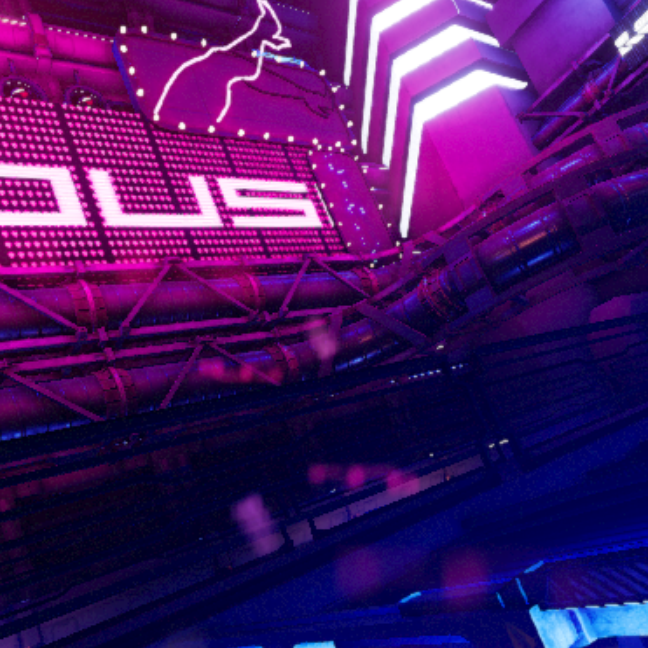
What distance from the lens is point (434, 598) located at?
1.31 m

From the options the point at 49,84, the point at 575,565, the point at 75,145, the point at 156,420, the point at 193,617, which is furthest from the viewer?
the point at 49,84

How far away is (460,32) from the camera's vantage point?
2834 cm

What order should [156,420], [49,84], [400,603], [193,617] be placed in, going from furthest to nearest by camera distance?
[49,84] > [156,420] > [193,617] > [400,603]

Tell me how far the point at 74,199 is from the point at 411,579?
1663cm

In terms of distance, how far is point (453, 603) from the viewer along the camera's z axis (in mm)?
1250

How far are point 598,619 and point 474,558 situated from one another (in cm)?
199

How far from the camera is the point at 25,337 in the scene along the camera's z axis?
1332 cm

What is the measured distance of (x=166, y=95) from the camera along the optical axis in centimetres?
2147

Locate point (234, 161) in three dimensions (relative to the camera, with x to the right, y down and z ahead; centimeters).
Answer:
(-336, -577, 2182)

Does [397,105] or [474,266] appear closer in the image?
[474,266]

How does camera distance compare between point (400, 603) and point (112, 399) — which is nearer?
point (400, 603)

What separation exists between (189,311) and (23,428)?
5760 mm

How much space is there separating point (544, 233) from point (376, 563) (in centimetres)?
1274

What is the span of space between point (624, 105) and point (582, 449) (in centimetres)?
2332

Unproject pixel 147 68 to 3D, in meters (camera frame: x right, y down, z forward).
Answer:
(-6.41, -8.89, 21.57)

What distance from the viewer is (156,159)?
19.7 metres

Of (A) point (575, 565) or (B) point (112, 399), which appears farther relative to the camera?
(B) point (112, 399)

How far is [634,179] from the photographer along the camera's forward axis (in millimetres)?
14910

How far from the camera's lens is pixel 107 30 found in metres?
24.5

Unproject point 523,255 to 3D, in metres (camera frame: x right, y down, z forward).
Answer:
(4.96, -1.56, 14.85)

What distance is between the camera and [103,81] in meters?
22.2

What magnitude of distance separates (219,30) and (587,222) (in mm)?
20848
